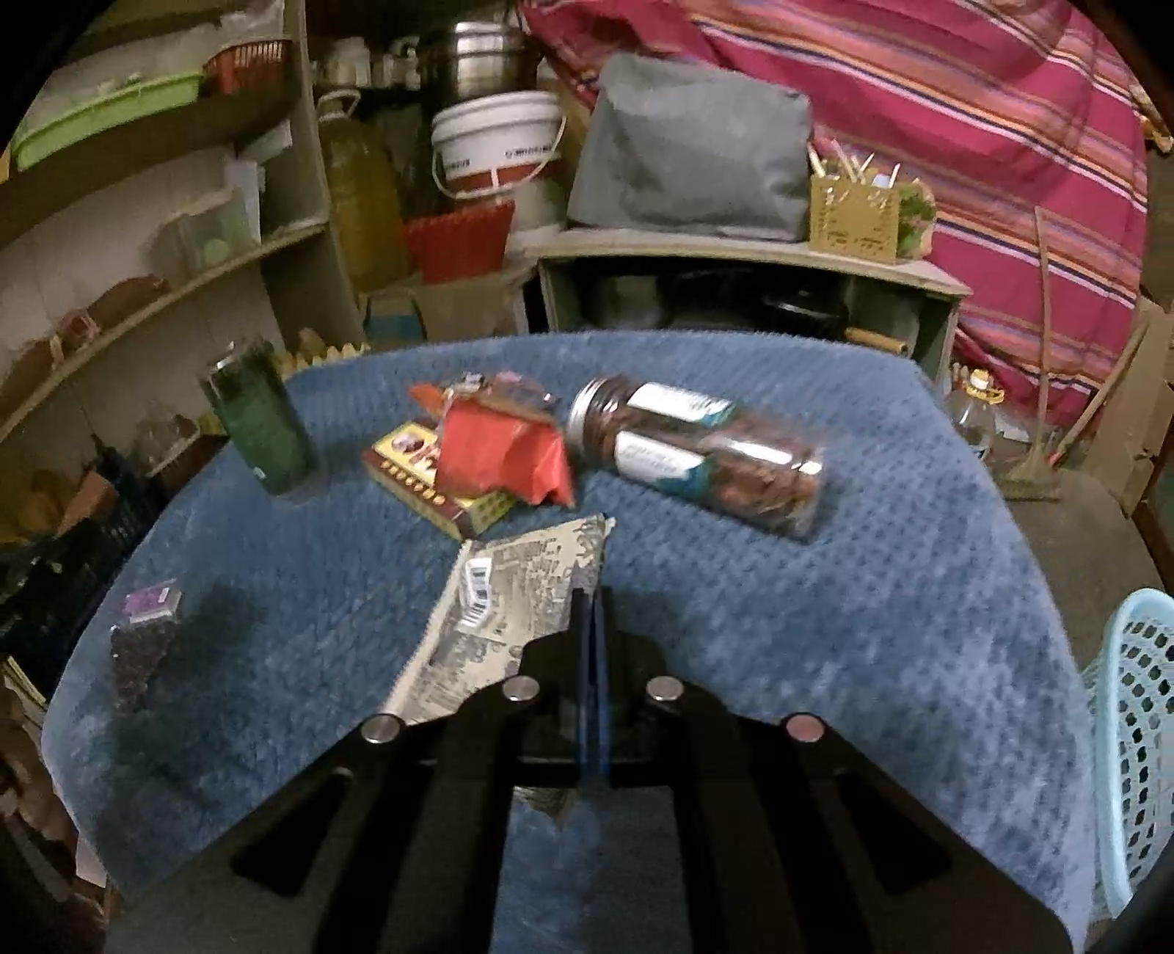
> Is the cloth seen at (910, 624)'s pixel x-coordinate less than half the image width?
no
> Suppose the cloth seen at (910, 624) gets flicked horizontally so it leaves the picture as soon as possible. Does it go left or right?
right
